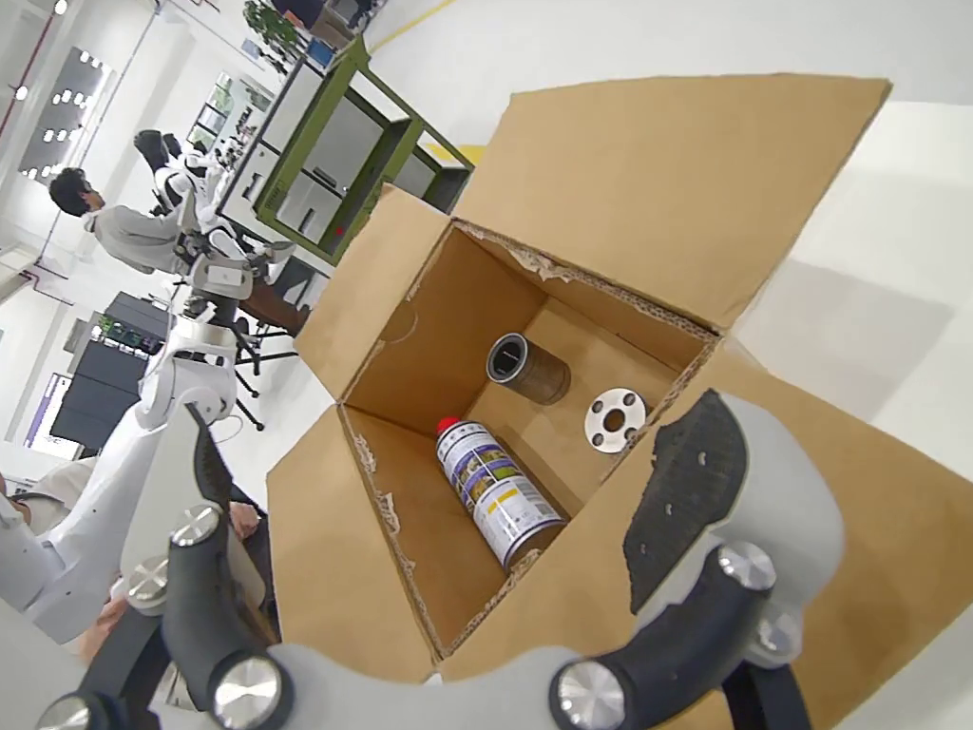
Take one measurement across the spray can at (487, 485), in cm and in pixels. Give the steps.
Real span ≈ 6.1 cm
Opposite edges: (462, 503), (518, 466)
Span in pixels = √((518 - 462)² + (503 - 466)²) = 67 px
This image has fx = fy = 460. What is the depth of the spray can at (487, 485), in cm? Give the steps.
Distance from the camera = focal length × real span / span in pixels = 460 × 6.1 / 67 = 41.9 cm
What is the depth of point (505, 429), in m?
0.505
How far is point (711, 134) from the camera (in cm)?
22.0
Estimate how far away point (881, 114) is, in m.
0.301
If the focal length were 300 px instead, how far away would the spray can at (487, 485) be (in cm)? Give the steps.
Distance from the camera = focal length × real span / span in pixels = 300 × 6.1 / 67 = 27.3 cm
